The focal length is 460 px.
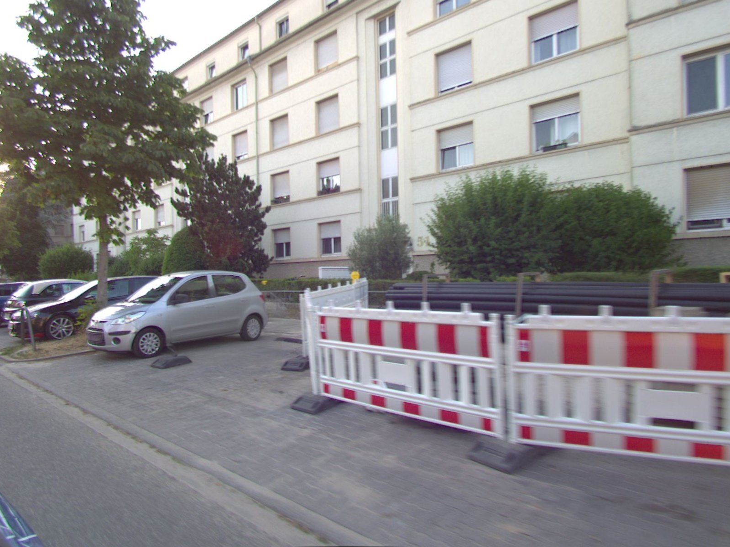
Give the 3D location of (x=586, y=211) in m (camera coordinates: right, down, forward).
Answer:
(5.65, -1.54, 11.77)

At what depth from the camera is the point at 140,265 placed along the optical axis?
26411mm

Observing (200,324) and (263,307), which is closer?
(200,324)

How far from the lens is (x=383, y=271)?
1344 centimetres

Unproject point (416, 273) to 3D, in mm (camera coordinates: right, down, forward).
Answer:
(1841, -11, 16438)

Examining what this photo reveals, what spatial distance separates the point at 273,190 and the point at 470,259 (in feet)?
55.1

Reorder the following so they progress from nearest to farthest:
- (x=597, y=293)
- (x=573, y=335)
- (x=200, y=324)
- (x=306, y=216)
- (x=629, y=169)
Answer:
(x=573, y=335), (x=597, y=293), (x=200, y=324), (x=629, y=169), (x=306, y=216)

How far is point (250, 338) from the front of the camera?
906 cm

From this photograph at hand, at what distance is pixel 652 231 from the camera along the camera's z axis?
34.2 ft

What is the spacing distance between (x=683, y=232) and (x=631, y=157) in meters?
2.76

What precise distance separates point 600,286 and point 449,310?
2719 millimetres

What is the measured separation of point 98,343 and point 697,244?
14523mm

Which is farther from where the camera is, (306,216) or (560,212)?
(306,216)

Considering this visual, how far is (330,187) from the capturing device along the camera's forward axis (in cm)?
2263

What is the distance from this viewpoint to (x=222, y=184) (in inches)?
906

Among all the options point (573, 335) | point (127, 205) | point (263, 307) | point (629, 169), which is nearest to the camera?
point (573, 335)

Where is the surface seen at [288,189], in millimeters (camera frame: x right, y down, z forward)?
(-4143, -4443, 24529)

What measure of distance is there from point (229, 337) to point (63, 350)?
363cm

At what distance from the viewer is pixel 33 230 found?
45614mm

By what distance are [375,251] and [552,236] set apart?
4950mm

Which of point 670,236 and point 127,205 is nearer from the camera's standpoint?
point 127,205

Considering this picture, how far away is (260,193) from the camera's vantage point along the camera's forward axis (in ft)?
75.7

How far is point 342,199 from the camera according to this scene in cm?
2170
